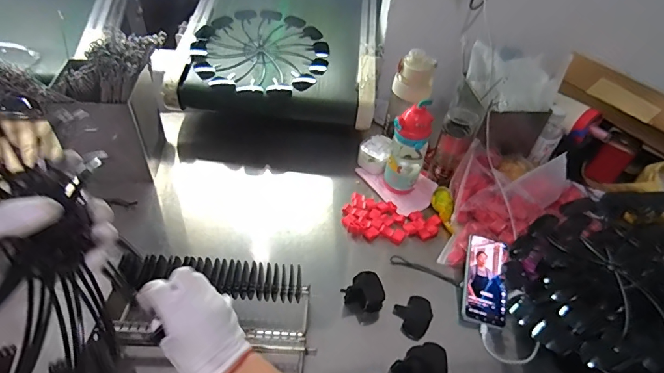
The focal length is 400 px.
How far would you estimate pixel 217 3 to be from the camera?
1.09m

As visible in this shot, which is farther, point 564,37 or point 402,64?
point 564,37

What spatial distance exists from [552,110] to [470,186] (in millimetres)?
250

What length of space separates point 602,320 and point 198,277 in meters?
0.58

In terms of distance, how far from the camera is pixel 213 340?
42.0cm

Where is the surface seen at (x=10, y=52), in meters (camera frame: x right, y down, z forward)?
(-0.754, -0.313, 0.947)

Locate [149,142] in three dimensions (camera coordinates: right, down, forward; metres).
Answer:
(-0.412, -0.099, 0.912)

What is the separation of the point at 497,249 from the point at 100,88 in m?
0.76

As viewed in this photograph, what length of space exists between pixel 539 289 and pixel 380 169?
0.41 meters

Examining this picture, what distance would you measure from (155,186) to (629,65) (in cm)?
123.9

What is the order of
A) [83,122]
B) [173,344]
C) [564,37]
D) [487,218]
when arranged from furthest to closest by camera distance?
1. [564,37]
2. [83,122]
3. [487,218]
4. [173,344]

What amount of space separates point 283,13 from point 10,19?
76.8 centimetres

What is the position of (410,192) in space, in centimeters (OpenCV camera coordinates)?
(18.1, 1.4, 93.1)

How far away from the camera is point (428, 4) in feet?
3.33

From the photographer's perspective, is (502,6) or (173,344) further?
(502,6)

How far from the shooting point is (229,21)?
1045 mm

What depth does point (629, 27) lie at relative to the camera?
1018 mm

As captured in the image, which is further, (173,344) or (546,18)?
(546,18)

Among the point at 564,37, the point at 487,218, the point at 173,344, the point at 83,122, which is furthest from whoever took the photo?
the point at 564,37

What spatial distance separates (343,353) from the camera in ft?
3.29

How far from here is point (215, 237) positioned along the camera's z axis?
0.78 meters

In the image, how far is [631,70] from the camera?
42.90 inches

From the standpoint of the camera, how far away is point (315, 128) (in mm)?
974
